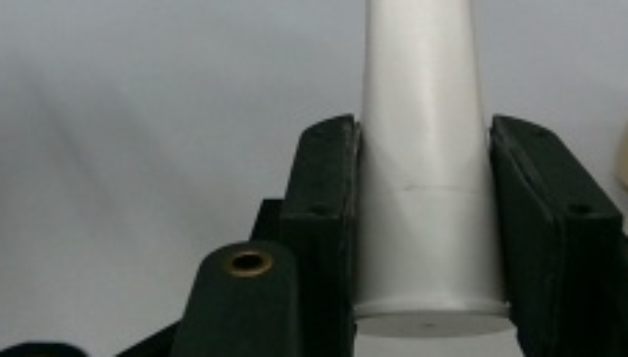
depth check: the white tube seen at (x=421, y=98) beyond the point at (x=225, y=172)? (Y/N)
N

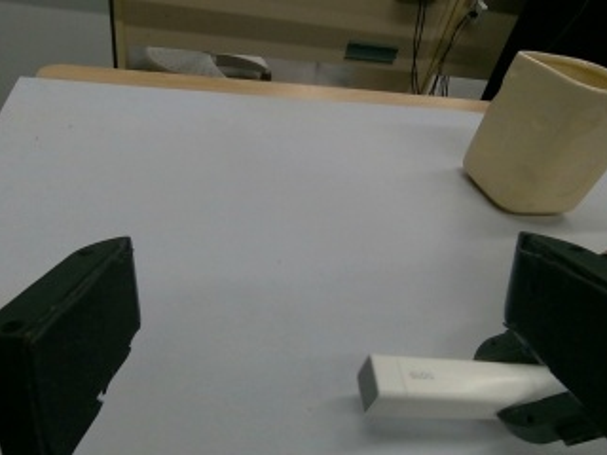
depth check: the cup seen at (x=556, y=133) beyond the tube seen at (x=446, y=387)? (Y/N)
Y

